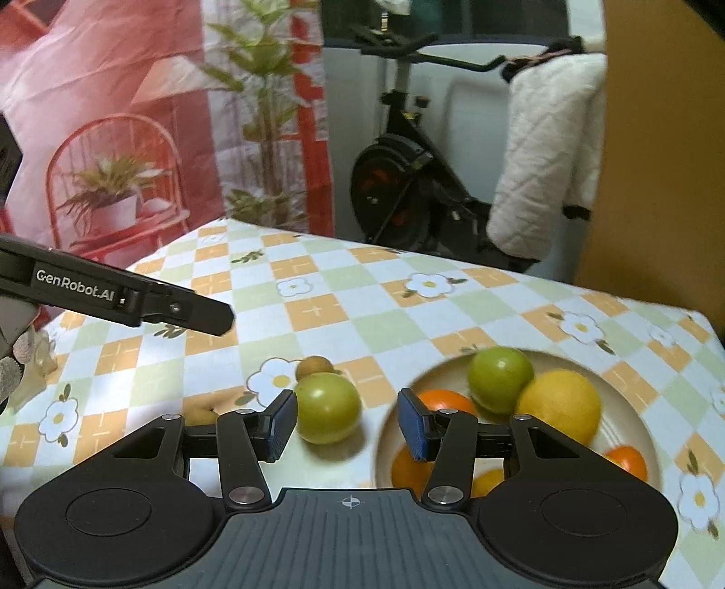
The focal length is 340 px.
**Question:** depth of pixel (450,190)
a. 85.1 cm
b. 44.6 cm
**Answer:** a.

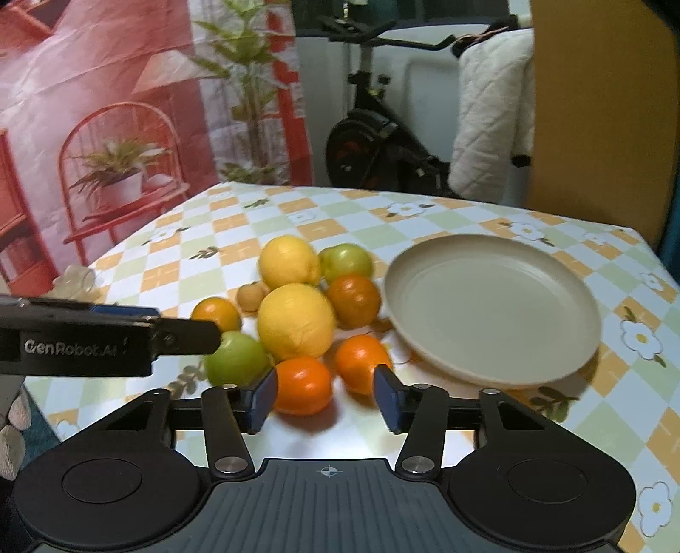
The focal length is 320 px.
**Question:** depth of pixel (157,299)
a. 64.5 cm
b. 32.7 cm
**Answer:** b.

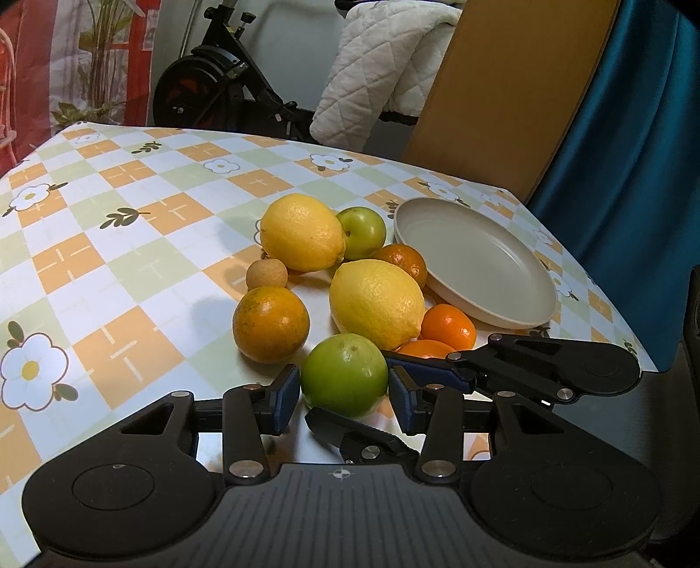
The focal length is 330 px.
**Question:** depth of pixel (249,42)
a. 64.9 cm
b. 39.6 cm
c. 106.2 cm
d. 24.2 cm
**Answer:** c.

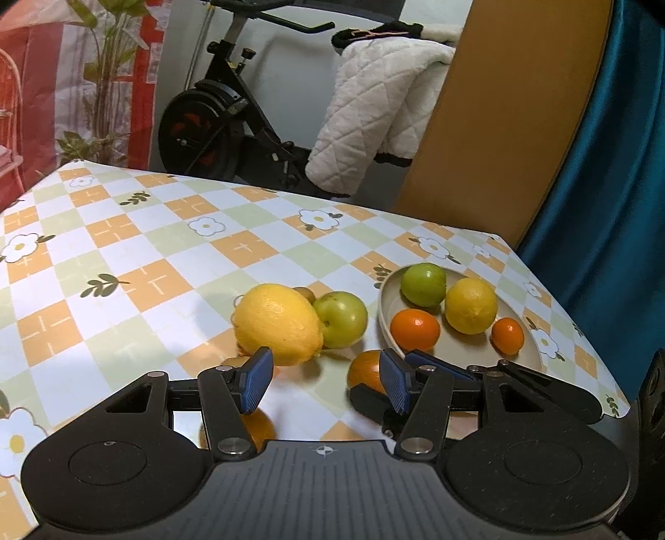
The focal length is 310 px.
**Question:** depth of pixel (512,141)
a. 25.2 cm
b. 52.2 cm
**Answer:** b.

